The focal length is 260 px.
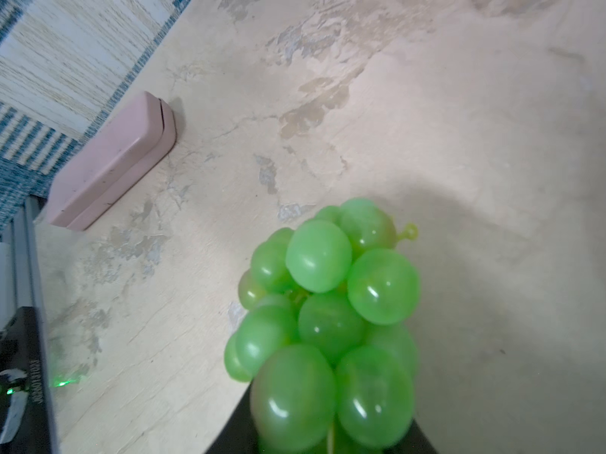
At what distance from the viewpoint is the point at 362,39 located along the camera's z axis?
7.18 inches

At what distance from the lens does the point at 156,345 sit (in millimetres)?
194

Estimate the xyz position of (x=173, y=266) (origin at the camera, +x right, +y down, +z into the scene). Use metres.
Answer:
(-0.101, 0.029, 0.211)

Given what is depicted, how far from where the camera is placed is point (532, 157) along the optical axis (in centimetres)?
10.9

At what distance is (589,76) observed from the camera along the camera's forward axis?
0.106m

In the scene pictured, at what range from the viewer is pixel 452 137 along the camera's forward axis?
129 millimetres

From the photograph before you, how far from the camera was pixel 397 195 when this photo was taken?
13.6 cm

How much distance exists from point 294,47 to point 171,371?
0.825ft

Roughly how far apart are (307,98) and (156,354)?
0.205 meters

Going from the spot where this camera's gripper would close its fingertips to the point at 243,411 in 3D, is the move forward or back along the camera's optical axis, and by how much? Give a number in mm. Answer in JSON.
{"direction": "back", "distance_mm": 27}

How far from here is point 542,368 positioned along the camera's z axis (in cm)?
8.9

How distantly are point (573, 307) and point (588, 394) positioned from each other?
2.7cm

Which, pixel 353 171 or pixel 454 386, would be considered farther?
pixel 353 171

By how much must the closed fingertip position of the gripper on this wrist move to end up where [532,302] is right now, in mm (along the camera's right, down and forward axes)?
(85, -21, 0)

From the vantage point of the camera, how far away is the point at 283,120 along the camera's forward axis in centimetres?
19.8

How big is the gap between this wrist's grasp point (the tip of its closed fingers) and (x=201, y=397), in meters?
0.106

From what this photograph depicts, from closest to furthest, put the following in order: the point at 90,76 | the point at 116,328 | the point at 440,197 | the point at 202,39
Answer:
the point at 440,197 → the point at 116,328 → the point at 202,39 → the point at 90,76

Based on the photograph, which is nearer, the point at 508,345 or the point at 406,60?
the point at 508,345

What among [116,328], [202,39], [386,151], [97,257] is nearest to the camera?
[386,151]

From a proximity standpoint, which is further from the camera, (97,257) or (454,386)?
(97,257)

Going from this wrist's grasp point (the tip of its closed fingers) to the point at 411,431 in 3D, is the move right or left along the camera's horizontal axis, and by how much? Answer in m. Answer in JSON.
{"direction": "right", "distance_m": 0.019}

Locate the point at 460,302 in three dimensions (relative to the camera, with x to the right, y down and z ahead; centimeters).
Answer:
(6.9, 3.1, 10.7)

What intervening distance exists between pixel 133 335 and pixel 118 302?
0.128 feet

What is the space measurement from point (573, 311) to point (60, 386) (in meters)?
0.356

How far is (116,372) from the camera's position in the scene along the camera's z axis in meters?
0.207

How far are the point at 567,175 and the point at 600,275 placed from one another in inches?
1.57

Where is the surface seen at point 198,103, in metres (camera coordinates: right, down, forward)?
(-0.106, -0.119, 0.270)
